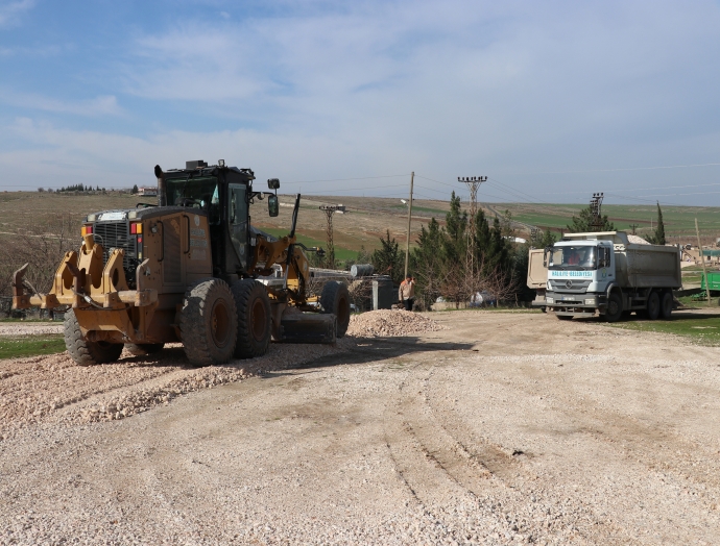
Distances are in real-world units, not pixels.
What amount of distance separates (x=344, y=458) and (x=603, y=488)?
2.32m

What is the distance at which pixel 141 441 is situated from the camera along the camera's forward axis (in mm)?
7184

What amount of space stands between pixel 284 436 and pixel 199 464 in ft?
3.90

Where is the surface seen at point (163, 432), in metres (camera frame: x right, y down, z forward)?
(-2.16, 1.76, 7.54)

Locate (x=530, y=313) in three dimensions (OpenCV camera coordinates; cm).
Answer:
(735, 173, 2956)

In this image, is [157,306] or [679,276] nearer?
[157,306]

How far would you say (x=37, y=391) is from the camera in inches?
368

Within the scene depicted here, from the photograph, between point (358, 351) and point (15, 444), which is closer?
point (15, 444)

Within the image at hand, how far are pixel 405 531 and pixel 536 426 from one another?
3.45m

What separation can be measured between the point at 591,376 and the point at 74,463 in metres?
7.97

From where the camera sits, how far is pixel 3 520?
491 cm

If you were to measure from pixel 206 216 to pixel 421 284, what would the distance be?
33048 millimetres

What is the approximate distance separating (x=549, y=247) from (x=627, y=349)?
377 inches

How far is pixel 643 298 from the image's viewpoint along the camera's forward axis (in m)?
25.8

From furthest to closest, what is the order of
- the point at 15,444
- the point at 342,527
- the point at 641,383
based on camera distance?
1. the point at 641,383
2. the point at 15,444
3. the point at 342,527

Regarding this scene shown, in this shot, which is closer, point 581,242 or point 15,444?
point 15,444

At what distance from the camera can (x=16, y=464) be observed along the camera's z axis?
6316mm

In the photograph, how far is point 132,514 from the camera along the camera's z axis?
200 inches

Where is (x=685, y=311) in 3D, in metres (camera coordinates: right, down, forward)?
(15.49, 1.81, 32.72)

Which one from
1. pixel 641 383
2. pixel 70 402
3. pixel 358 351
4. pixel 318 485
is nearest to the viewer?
pixel 318 485

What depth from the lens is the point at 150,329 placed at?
11078 millimetres

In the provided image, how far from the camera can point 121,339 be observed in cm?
1112

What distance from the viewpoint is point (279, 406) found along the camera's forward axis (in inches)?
345
